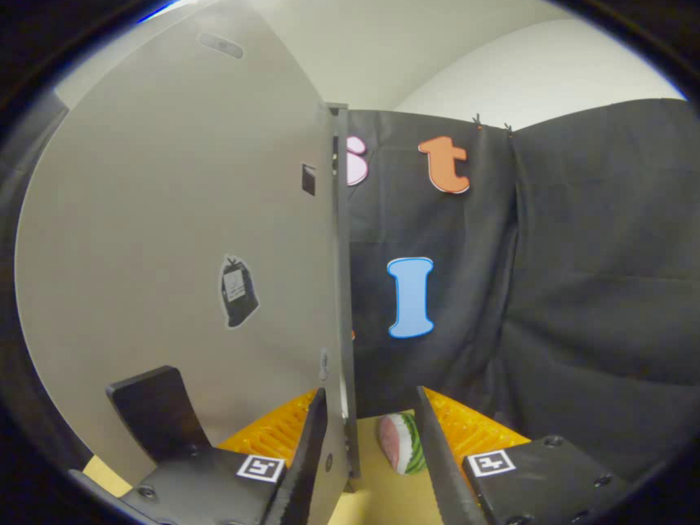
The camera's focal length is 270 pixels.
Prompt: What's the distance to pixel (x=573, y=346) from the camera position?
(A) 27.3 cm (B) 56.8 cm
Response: B

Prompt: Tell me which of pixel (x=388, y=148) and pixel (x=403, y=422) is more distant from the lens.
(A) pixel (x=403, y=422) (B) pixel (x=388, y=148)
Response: B

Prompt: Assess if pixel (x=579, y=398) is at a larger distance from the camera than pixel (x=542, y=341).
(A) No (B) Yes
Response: A

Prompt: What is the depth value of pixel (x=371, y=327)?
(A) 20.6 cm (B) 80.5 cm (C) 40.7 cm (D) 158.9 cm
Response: B

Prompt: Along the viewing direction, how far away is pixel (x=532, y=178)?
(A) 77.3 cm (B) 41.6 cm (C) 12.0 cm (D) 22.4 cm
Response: A

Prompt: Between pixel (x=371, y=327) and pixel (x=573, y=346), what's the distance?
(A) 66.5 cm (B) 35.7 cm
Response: A

